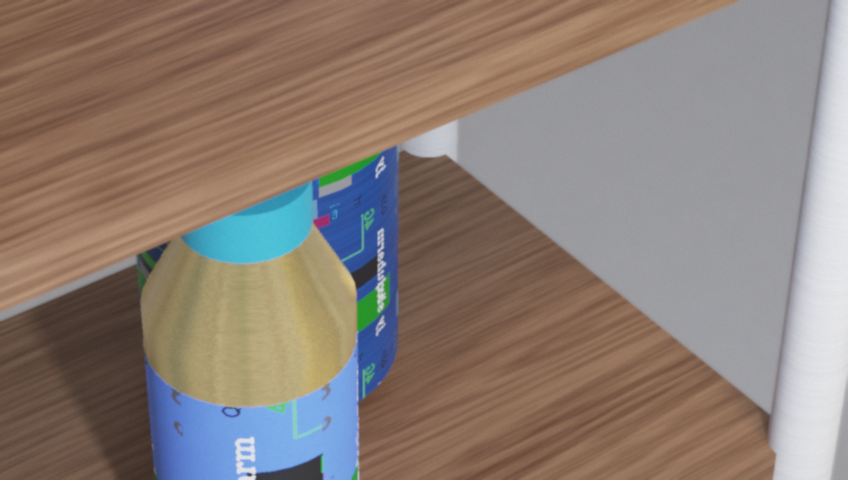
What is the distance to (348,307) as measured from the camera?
20.58 inches

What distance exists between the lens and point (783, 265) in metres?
2.310

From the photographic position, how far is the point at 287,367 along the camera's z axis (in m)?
0.511

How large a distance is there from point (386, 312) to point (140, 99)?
0.569 ft

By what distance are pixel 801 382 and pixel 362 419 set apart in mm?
115

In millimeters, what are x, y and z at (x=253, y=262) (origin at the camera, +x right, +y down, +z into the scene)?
(-37, 5, 503)

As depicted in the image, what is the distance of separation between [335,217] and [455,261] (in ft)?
0.342

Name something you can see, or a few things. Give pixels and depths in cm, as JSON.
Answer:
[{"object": "bottle", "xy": [253, 350], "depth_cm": 50.8}]

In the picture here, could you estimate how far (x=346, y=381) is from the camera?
53.0cm

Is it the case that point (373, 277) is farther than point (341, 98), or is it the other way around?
point (373, 277)

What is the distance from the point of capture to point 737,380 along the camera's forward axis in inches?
85.60

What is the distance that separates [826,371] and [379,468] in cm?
11.6

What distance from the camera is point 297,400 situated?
519 mm

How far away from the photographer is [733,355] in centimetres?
220.2

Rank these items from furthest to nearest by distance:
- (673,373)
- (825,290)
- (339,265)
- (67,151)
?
(673,373) → (825,290) → (339,265) → (67,151)

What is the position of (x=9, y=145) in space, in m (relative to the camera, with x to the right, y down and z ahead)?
(-0.077, -0.018, 0.431)

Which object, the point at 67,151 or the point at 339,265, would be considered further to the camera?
the point at 339,265

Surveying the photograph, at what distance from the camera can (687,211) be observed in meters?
2.377
